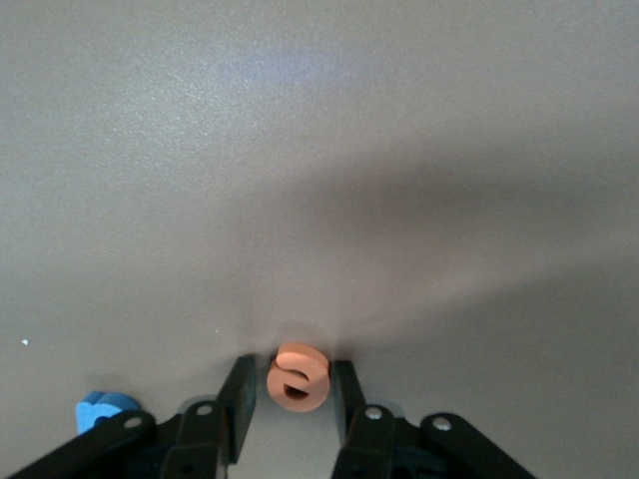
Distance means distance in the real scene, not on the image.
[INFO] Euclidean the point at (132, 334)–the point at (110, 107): 9.0 centimetres
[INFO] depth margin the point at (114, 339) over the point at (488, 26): 3.8 centimetres
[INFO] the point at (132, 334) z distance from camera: 16.0 centimetres
